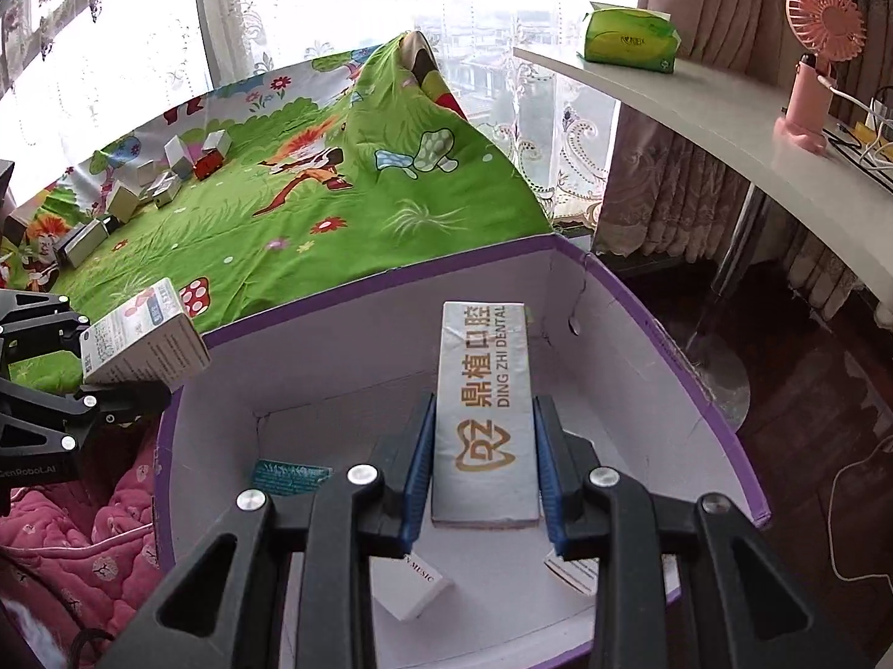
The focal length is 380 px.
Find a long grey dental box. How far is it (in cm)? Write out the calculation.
Location: (485, 409)
Endpoints: (436, 415), (532, 415)
Apparent span = 532 − 436 = 96 px
Real span ≈ 2.8 cm
Distance from the camera = focal length × real span / apparent span = 380 × 2.8 / 96 = 11.1 cm
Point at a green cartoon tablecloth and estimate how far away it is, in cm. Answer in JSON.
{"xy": [308, 218], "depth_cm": 33.6}
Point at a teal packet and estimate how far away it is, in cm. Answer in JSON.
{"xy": [289, 477], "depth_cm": 23.4}
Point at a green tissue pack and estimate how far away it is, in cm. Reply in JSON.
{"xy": [632, 39], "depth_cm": 39.0}
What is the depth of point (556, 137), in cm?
85.6
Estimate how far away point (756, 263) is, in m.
1.142
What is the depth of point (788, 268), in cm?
102.3
